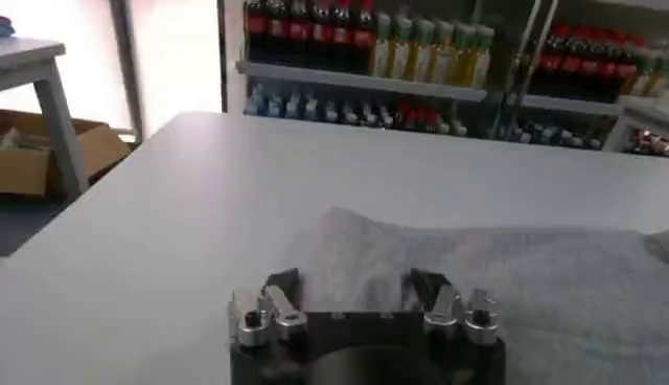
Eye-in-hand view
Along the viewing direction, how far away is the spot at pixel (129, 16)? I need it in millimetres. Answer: 1640 millimetres
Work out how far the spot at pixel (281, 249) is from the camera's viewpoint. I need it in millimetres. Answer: 258 millimetres
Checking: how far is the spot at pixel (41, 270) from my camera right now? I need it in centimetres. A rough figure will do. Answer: 21 centimetres
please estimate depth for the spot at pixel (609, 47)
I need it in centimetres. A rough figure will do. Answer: 121 centimetres
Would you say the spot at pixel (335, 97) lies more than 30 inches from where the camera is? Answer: yep
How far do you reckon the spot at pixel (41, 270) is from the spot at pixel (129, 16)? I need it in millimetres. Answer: 1876 millimetres
